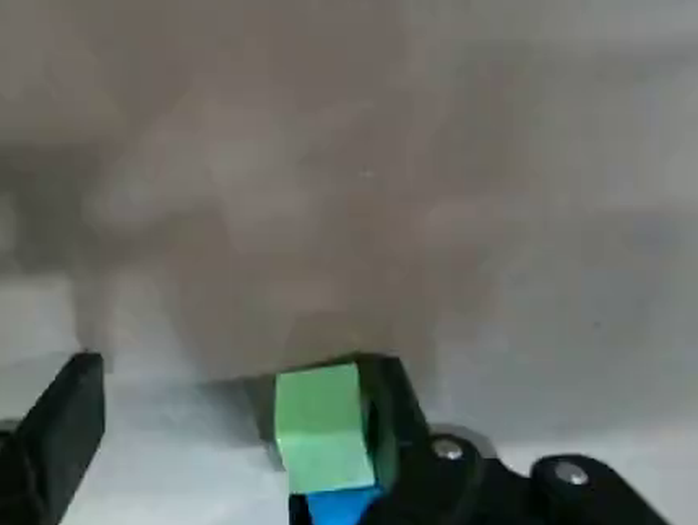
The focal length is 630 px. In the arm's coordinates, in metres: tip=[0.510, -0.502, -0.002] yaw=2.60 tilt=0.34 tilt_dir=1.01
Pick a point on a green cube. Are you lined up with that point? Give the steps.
Green cube: at (322, 428)
Where the gripper would land: (238, 379)
Offset right in the image ≈ 0.019 m
Offset up in the image ≈ 0.007 m (measured parallel to the ground, though from here the point appears below the landing spot)
Image right, in the arm's axes = (cos(yaw), sin(yaw)) = (cos(2.60), sin(2.60)) = (-0.857, 0.516)
Image up, in the arm's axes = (-sin(yaw), cos(yaw)) = (-0.516, -0.857)
Move = offset right · image right + offset up · image up = 0.019 · (-0.857, 0.516) + 0.007 · (-0.516, -0.857) = (-0.020, 0.004) m
New position = tip + move = (0.510, -0.502) + (-0.020, 0.004) = (0.490, -0.498) m
Length of the move = √((-0.020)² + 0.004²) = 0.02040 m
Lined up (within 0.02 m)? 0.02040 ≥ 0.02, so no
